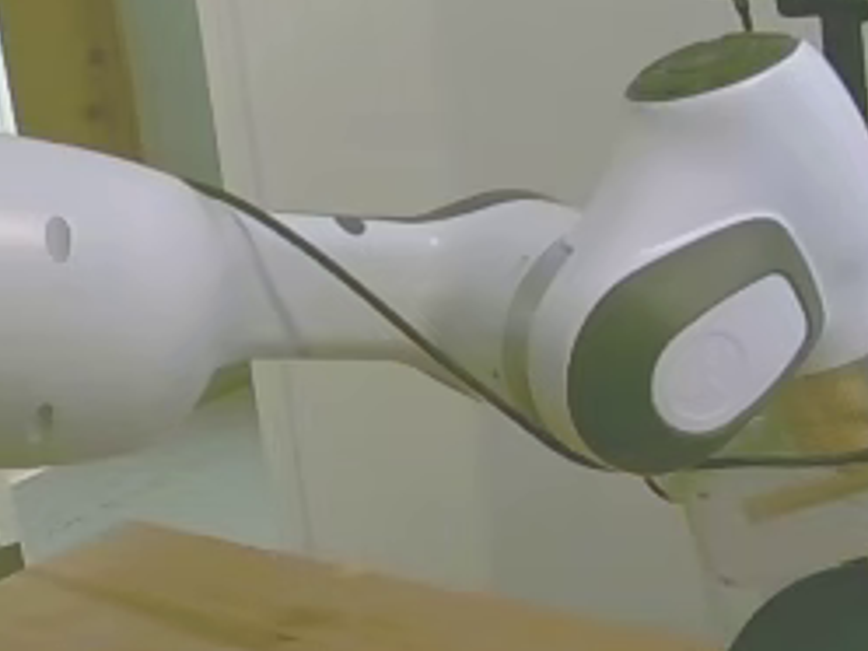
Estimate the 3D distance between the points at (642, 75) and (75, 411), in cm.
26.4
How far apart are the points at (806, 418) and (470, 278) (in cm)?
15.1
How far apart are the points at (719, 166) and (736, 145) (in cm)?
1.0
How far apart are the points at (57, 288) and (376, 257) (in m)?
0.20
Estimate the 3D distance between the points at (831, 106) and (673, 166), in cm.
6.5
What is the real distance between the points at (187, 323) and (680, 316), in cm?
17.9
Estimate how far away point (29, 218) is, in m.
0.41
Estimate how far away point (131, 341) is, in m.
0.42
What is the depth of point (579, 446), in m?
0.52
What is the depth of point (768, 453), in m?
0.62
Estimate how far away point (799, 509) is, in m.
0.63
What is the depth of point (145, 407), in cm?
44.0
